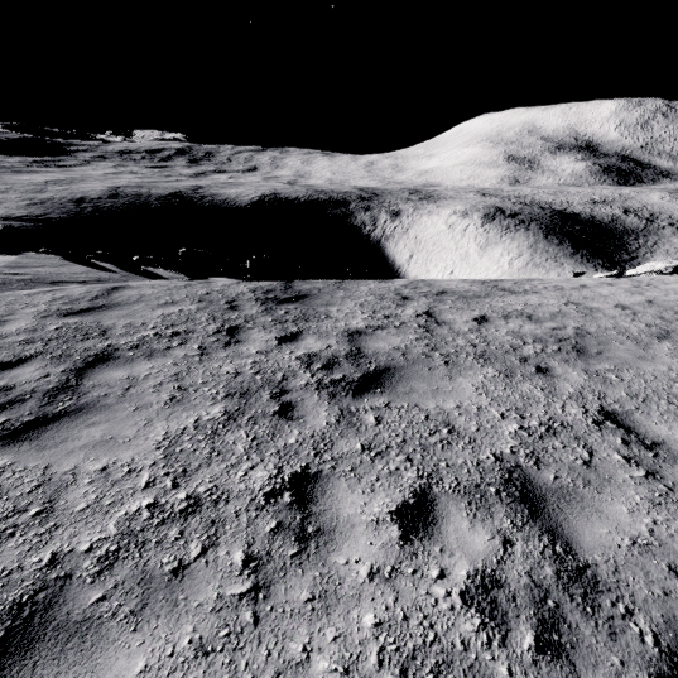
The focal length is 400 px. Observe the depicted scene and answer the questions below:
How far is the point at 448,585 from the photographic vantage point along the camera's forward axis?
9.50 ft

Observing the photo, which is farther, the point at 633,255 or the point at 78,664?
the point at 633,255

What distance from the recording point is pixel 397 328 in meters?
7.75

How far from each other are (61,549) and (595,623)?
3888 millimetres

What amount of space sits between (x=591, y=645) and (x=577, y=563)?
66 cm

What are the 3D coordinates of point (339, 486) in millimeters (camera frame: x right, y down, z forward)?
(-4, 1407, 3747)

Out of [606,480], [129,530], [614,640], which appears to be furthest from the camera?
[606,480]

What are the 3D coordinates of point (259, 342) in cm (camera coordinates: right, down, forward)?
(-135, 8, 675)

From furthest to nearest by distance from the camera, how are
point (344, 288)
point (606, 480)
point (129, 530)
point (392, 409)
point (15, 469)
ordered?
1. point (344, 288)
2. point (392, 409)
3. point (606, 480)
4. point (15, 469)
5. point (129, 530)

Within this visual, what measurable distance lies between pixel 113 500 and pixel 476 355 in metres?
5.60

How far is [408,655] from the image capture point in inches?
95.3

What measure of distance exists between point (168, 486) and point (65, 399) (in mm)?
2254

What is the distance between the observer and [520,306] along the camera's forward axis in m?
9.79

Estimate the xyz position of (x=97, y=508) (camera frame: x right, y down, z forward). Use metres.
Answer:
(-2.07, 1.46, 3.28)

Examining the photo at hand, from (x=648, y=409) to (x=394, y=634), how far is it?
486cm

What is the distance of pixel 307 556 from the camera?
9.91 feet

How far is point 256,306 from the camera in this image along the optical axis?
855 cm

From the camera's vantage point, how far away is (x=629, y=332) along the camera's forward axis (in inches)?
329

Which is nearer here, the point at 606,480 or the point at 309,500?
the point at 309,500

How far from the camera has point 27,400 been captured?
15.4 ft

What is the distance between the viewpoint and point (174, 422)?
14.8 feet

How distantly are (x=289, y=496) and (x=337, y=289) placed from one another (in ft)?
24.1

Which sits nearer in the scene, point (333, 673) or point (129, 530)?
point (333, 673)
